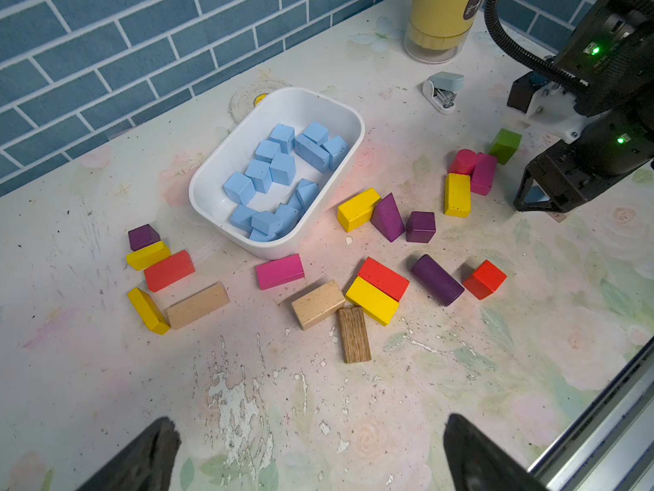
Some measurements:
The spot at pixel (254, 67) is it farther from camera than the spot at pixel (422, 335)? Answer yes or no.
Yes.
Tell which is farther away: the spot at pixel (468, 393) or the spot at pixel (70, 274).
The spot at pixel (70, 274).
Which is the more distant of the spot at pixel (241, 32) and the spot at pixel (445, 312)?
The spot at pixel (241, 32).
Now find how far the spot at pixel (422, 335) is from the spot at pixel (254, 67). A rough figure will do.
~54cm.
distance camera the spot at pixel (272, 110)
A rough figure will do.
~43cm.
